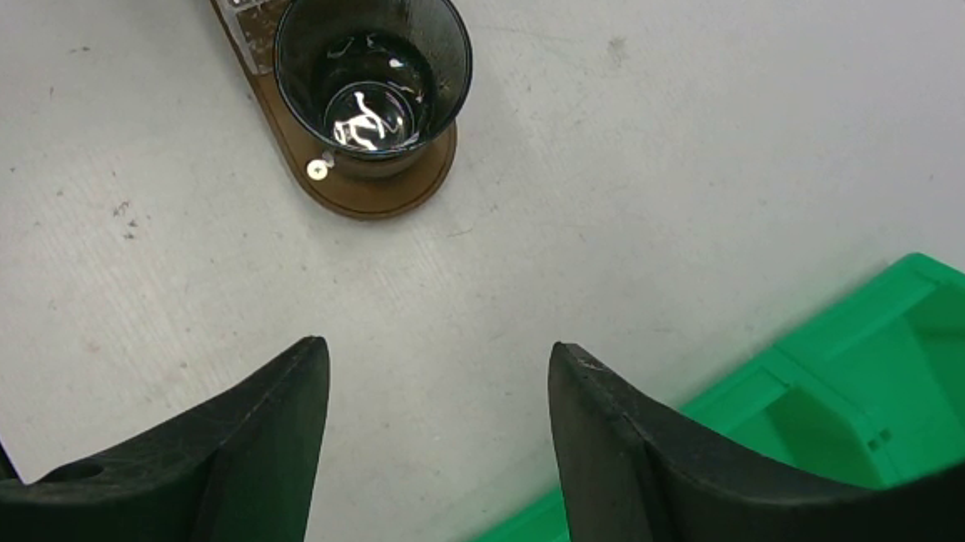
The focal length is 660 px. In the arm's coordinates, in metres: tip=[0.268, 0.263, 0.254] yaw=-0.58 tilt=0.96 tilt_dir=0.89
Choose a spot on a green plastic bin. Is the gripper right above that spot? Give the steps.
Green plastic bin: pixel (847, 397)
Going straight down, the gripper lands at: (383, 340)
Offset right in the picture ≈ 0.253 m
Offset up in the picture ≈ -0.030 m
Picture right, in the arm's axes = (cos(yaw), sin(yaw)) = (cos(-0.58), sin(-0.58)) = (0.836, -0.548)
Picture up, in the arm's axes = (-sin(yaw), cos(yaw)) = (0.548, 0.836)
Move = offset right × picture right + offset up × picture up = 0.253 × (0.836, -0.548) + (-0.030) × (0.548, 0.836) = (0.195, -0.164) m
Target = tip + move = (0.268, 0.263) + (0.195, -0.164) = (0.463, 0.099) m
Length of the move = √(0.195² + (-0.164)²) = 0.255 m
Lined up (within 0.02 m)? 0.255 ≥ 0.02, so no
